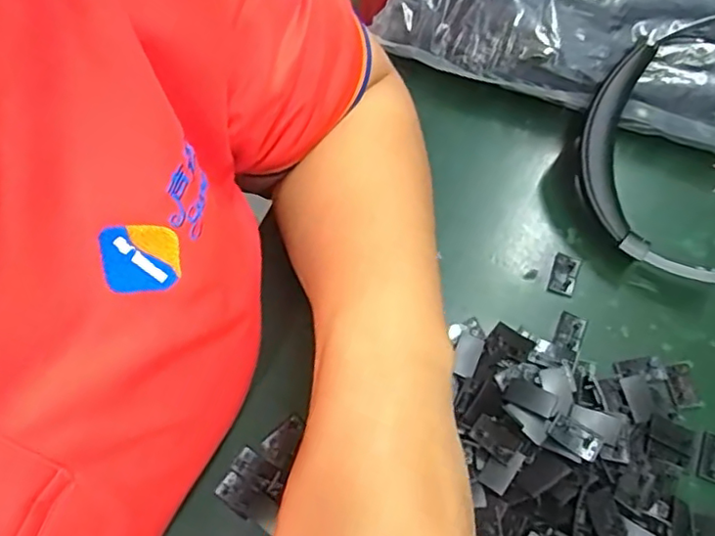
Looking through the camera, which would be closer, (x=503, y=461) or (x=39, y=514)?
(x=39, y=514)

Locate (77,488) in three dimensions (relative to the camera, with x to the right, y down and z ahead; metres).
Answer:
(-0.097, 0.077, 0.203)

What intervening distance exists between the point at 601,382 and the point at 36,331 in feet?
0.981

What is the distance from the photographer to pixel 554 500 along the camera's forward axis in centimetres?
31.6

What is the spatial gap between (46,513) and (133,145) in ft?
0.418

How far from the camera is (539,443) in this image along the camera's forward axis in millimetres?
326

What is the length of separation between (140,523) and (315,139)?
180mm

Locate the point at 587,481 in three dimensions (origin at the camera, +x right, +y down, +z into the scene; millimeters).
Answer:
(118, 110, 317)

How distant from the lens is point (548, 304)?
1.228ft

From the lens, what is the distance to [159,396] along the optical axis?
0.215 metres

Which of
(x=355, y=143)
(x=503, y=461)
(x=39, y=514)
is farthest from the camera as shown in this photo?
(x=503, y=461)

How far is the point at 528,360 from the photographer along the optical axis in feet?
1.154

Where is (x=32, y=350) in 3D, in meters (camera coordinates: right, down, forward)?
(-0.101, 0.026, 0.181)

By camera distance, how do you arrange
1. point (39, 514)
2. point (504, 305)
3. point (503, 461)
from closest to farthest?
point (39, 514) < point (503, 461) < point (504, 305)

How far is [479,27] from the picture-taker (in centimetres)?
39.2

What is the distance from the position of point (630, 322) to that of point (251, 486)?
243 millimetres

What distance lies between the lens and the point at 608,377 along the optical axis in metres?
0.356

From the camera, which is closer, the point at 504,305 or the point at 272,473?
the point at 272,473

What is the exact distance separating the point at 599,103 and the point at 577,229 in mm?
78

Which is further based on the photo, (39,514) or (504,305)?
(504,305)

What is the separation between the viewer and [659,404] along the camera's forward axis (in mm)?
350

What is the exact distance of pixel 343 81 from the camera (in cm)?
27.4

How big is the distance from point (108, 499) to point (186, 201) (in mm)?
112
